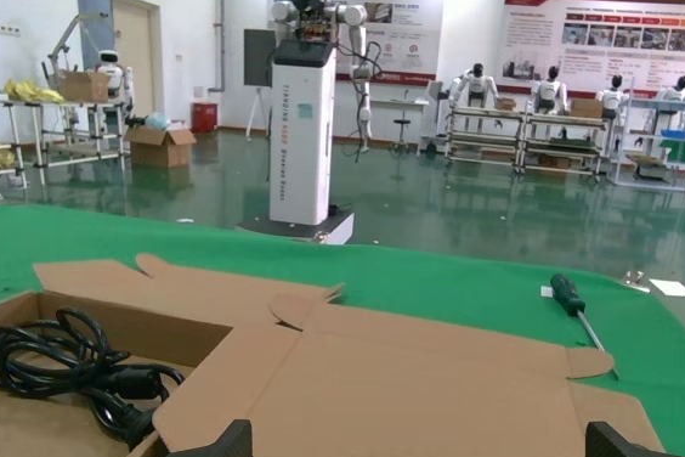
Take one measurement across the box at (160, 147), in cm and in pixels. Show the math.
Physical size ≈ 61.0 cm
Edge pixels: (130, 146), (189, 148)
Apparent size = √((189 − 130)² + (148 − 146)²) = 59 px
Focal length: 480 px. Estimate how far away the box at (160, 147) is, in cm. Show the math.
Depth = focal length × physical size ÷ apparent size = 480 × 61.0 ÷ 59 = 496.3 cm
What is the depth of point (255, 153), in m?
6.069
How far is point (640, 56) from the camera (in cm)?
592.7
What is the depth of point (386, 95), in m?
6.580
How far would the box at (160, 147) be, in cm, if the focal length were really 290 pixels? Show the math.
Depth = focal length × physical size ÷ apparent size = 290 × 61.0 ÷ 59 = 299.8 cm
